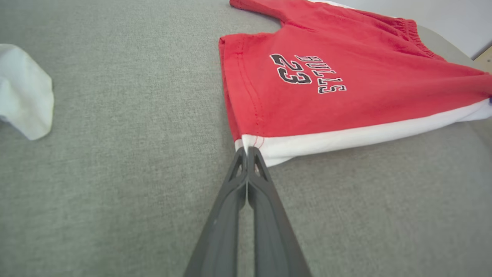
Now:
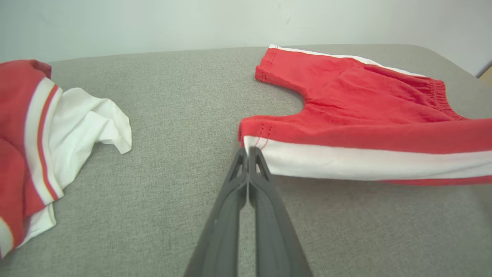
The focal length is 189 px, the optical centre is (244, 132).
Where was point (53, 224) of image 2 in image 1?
out of view
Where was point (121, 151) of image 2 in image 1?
[30, 136]
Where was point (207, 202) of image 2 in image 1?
[179, 226]
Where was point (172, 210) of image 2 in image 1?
[117, 243]
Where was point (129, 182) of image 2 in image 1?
[42, 192]
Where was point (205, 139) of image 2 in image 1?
[177, 119]
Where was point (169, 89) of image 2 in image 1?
[124, 39]
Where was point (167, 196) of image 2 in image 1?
[108, 216]
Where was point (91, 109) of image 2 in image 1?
out of view
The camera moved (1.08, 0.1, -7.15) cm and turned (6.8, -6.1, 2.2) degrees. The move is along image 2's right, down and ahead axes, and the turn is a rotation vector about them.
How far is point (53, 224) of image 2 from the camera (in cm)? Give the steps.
Match in image 1: out of view, so can't triangulate
Estimated depth ≈ 14.4 cm
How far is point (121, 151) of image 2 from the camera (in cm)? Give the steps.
Match in image 1: (30, 136)
Lens distortion: too large to triangulate
Estimated depth ≈ 18.3 cm
